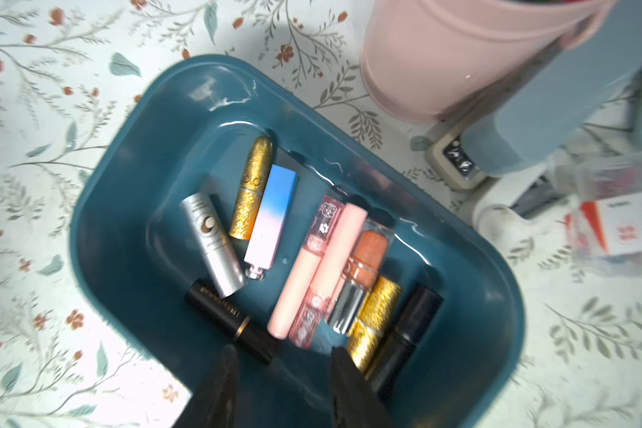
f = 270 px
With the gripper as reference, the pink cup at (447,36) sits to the right.
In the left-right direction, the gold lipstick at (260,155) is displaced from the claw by 0.9 in left.
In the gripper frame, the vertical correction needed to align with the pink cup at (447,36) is 3.9 in up.
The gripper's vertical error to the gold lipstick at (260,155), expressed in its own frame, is 1.3 in up.
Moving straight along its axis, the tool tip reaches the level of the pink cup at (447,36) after 2.8 in.
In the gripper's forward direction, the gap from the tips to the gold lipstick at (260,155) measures 5.2 in.
